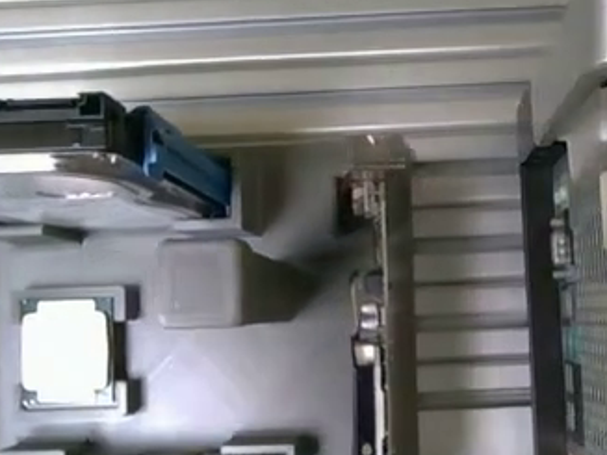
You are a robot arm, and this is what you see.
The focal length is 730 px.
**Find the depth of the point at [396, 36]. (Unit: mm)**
About 392 millimetres from the camera.

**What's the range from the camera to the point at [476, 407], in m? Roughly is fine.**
Close to 0.36 metres.

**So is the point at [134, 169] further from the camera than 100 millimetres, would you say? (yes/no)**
yes

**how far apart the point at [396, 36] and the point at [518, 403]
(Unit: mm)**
Somewhere around 203 millimetres.

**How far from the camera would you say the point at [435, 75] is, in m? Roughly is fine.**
It's roughly 0.39 metres from the lens.

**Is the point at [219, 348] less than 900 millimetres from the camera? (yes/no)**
yes

